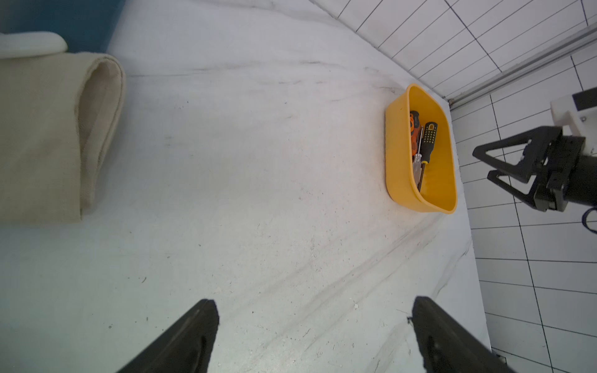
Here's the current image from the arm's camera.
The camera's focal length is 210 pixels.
Euclidean distance to the beige cloth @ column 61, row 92 from fingertips (mm): 229
